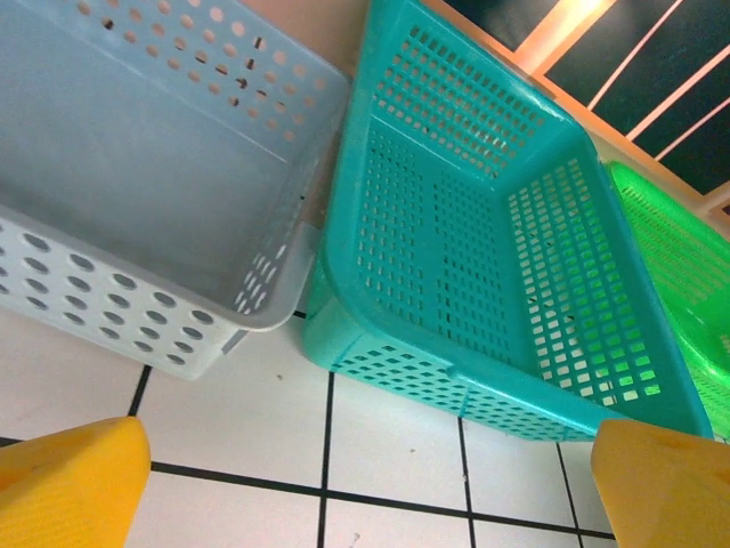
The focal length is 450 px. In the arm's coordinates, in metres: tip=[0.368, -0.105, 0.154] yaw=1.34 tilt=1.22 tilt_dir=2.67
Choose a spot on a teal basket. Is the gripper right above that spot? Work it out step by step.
Teal basket: at (483, 290)
Spot straight below the gripper: (181, 540)
Offset right in the picture ≈ 0.204 m
Offset up in the picture ≈ 0.206 m
Picture right, in the arm's axes = (cos(yaw), sin(yaw)) = (cos(1.34), sin(1.34)) = (0.229, 0.973)
Picture up, in the arm's axes = (-sin(yaw), cos(yaw)) = (-0.973, 0.229)
Move = offset right × picture right + offset up × picture up = 0.204 × (0.229, 0.973) + 0.206 × (-0.973, 0.229) = (-0.154, 0.246) m
Target = tip + move = (0.368, -0.105) + (-0.154, 0.246) = (0.214, 0.141) m
Distance to move = √((-0.154)² + 0.246²) = 0.290 m
Lined up (within 0.02 m)? 0.290 ≥ 0.02, so no
